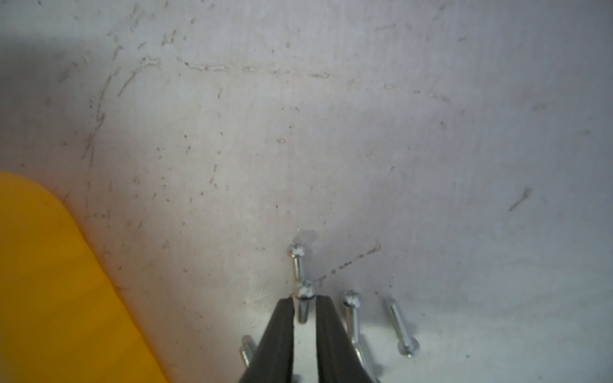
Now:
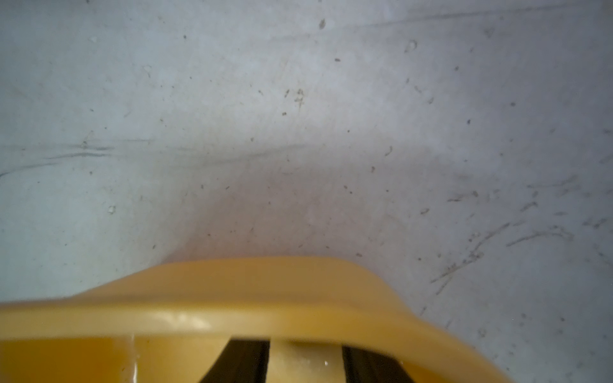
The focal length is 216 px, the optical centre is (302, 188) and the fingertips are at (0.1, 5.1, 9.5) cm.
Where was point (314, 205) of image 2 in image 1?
out of view
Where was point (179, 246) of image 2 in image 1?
out of view
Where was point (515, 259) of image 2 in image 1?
[129, 103]
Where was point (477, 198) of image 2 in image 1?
[77, 67]
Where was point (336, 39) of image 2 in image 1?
out of view
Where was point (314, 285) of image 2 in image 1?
out of view
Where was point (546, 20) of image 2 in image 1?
out of view
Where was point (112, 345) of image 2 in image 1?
out of view
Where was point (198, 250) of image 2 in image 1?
out of view
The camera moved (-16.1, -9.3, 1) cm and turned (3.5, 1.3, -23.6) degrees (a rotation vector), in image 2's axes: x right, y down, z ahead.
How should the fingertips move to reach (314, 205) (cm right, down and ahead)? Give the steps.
Same point in image 1: out of view, so can't triangulate
Estimated depth ≈ 10.4 cm
Right of the camera = (x − centre x) × depth ÷ focal length = (314 − 302) × 10.4 ÷ 216 = 0.6 cm
Down from the camera = (y − centre y) × depth ÷ focal length = (205 − 188) × 10.4 ÷ 216 = 0.8 cm
Offset = (right, down, depth) − fingertips = (0.6, 0.8, 10.4) − (0.1, 5.1, 9.5) = (0.5, -4.3, 0.9) cm
Between the fingers? no
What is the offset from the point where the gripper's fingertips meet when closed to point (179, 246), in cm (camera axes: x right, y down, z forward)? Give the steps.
Same point in image 1: out of view, so can't triangulate
Estimated depth ≈ 11.0 cm
Right of the camera ≈ -6.3 cm
Down from the camera ≈ 2.8 cm
Offset = (right, down, depth) − fingertips = (-6.3, 2.8, 11.0) − (0.1, 5.1, 9.5) = (-6.4, -2.3, 1.5) cm
Between the fingers? no
